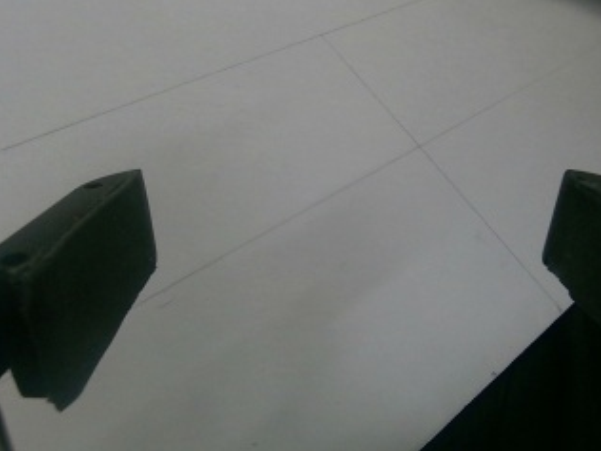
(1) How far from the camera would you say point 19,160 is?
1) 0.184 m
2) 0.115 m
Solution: 1
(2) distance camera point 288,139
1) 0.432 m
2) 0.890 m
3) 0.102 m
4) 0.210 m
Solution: 4
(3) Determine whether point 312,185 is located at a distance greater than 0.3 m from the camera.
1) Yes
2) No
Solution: 2
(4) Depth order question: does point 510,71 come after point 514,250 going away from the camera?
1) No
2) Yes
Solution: 2
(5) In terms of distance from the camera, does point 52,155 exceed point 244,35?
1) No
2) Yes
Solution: 1
